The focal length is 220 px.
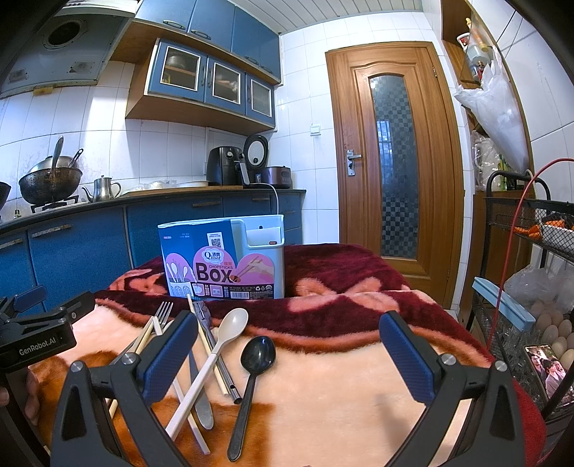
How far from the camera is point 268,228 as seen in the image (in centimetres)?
34.1

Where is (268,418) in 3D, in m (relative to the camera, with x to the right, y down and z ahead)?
(-0.012, 0.110, 0.112)

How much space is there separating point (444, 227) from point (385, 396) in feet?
4.571

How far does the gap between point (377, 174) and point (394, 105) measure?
52.0 cm

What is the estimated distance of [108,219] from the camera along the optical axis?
536 mm

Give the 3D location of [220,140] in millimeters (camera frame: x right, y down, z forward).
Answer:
(-519, -837, 1486)

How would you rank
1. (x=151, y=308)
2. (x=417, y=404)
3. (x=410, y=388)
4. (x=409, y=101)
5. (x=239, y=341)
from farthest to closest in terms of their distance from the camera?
(x=409, y=101) → (x=151, y=308) → (x=239, y=341) → (x=417, y=404) → (x=410, y=388)

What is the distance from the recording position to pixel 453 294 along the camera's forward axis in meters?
1.158

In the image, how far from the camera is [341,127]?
51.99 inches

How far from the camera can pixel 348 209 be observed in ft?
4.714

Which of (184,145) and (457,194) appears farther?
(184,145)

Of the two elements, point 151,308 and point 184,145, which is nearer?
point 151,308

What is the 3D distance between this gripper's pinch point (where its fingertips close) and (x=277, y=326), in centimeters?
10.9

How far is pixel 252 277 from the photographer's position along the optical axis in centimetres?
29.2

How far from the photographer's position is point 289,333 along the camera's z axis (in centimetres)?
21.3

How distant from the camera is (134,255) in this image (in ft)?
2.074

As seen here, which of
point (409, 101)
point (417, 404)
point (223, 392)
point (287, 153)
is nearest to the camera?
point (417, 404)

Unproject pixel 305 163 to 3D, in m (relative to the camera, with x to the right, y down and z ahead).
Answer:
(0.130, -0.640, 1.548)

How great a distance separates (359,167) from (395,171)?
0.242m

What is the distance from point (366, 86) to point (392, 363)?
1.641 metres

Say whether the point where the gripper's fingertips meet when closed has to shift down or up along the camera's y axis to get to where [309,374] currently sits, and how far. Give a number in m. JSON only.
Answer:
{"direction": "down", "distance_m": 0.063}

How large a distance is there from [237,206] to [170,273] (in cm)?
80.9

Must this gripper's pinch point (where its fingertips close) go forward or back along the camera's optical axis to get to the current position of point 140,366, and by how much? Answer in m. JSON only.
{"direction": "back", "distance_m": 0.071}

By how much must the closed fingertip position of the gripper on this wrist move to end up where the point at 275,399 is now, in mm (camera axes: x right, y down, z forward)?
(-10, 69, 0)

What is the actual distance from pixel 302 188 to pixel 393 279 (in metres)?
1.360

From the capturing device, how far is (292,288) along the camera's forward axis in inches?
13.93

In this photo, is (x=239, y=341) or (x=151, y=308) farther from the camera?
(x=151, y=308)
